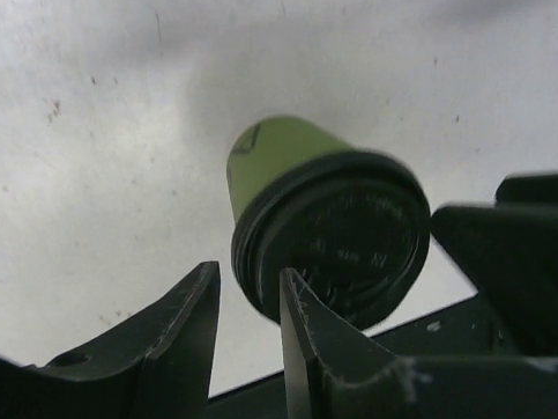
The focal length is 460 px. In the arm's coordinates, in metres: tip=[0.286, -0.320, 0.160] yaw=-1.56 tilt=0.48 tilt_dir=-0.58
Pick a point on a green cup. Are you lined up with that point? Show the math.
Green cup: pixel (336, 212)
Spot straight below the gripper: (192, 141)
Offset right in the image ≈ 0.041 m
Offset up in the image ≈ 0.006 m, after correcting for the viewing angle (in raw pixels, the point is below the landing spot)
Image right, in the arm's axes = (cos(yaw), sin(yaw)) = (cos(-1.56), sin(-1.56)) = (0.011, -1.000)
Image up, in the arm's axes = (-sin(yaw), cos(yaw)) = (1.000, 0.011)
Move = offset right × image right + offset up × image up = 0.041 × (0.011, -1.000) + 0.006 × (1.000, 0.011) = (0.006, -0.041) m
Target = tip + move = (0.286, -0.320) + (0.006, -0.041) = (0.292, -0.361) m
Distance to move = √(0.006² + (-0.041)²) = 0.041 m
Lined up (within 0.02 m)? 0.041 ≥ 0.02, so no
